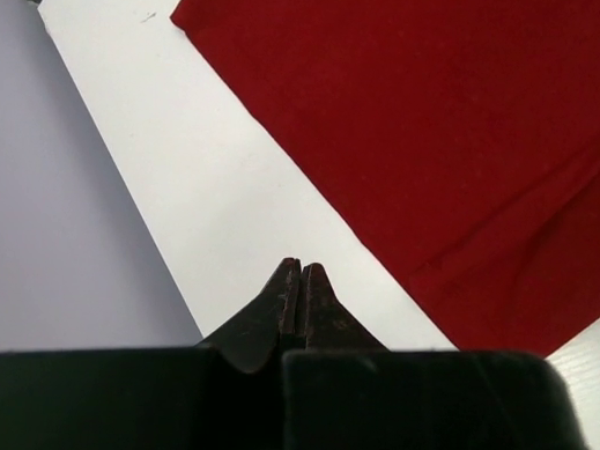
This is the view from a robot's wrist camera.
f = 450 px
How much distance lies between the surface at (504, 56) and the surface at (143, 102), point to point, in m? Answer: ~0.326 meters
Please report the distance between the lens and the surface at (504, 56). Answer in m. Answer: ~0.273 meters
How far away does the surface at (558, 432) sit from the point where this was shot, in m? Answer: ~0.030 meters
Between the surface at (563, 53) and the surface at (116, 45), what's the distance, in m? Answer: ~0.400 meters
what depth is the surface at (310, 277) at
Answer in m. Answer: ~0.124 meters
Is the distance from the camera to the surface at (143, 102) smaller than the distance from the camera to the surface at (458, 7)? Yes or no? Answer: No
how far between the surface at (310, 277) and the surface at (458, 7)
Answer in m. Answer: ~0.245 meters
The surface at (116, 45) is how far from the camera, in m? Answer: ~0.454 meters
